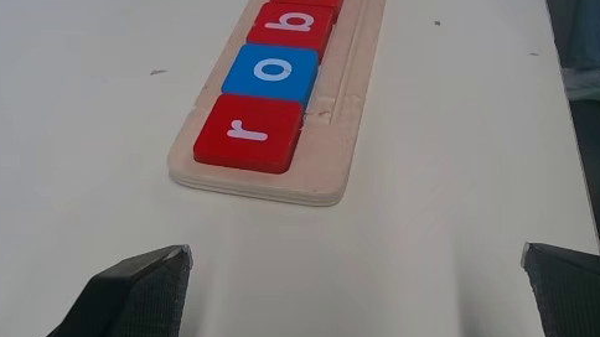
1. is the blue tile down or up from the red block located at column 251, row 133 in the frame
up
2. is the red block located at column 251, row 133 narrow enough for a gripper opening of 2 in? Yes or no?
yes
